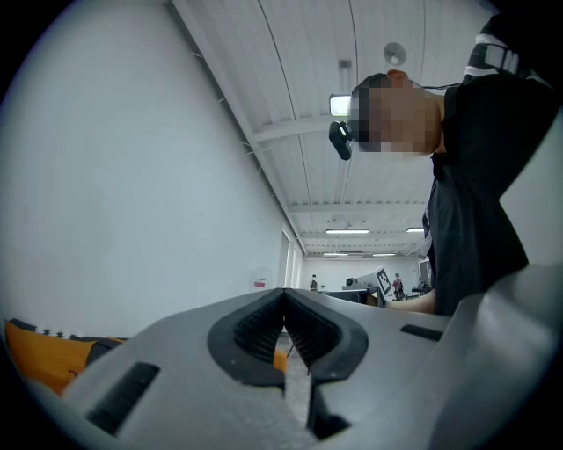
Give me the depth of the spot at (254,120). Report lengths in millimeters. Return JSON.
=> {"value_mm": 1329}
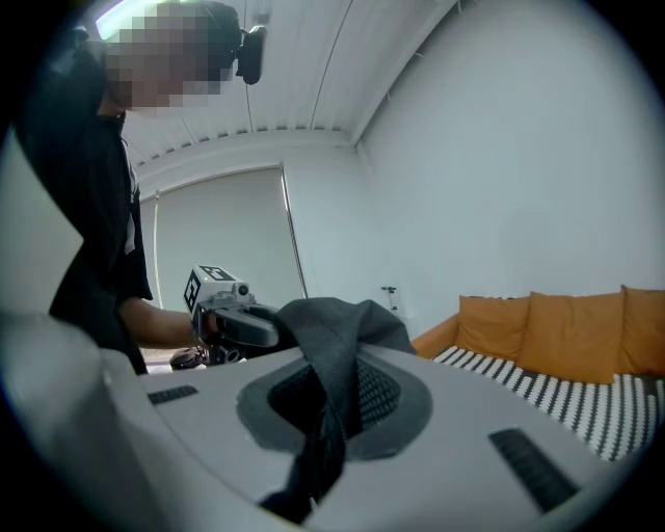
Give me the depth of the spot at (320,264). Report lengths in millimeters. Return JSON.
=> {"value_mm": 1533}
